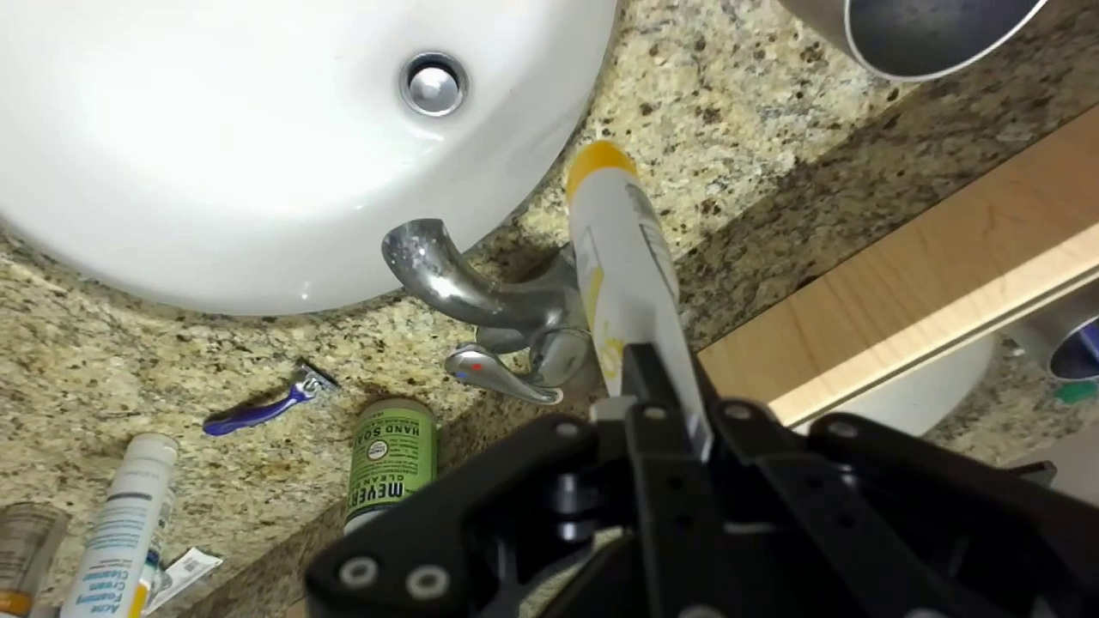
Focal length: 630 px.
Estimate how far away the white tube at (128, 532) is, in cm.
44.5
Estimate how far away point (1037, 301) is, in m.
0.29
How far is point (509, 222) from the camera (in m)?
0.42
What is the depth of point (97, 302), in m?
0.42
